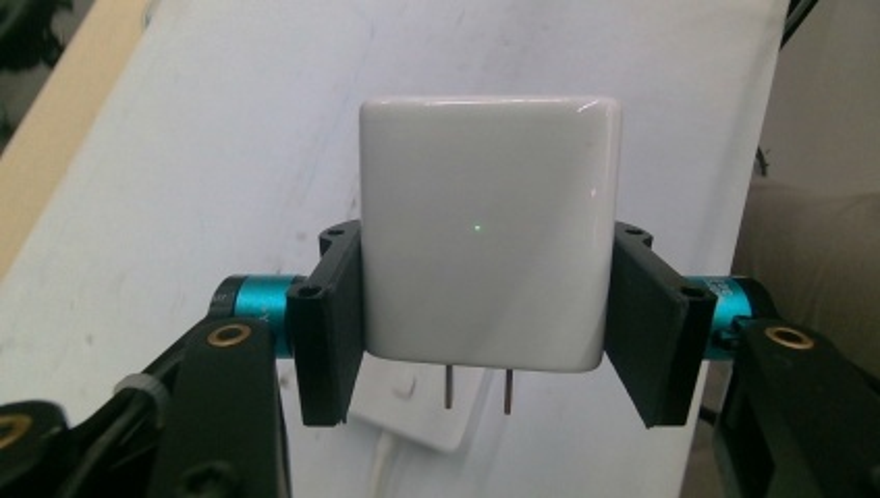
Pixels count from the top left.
Question: Would a camera move just long enough to touch the white power strip be too short to touch the white charger block at (490, 169)?
[a] yes [b] no
Answer: [b] no

Question: Suppose the picture is drawn on a screen starting at its top row. Which shows up first, the white charger block at (490, 169) or the white power strip?
[a] the white power strip [b] the white charger block
Answer: [b] the white charger block

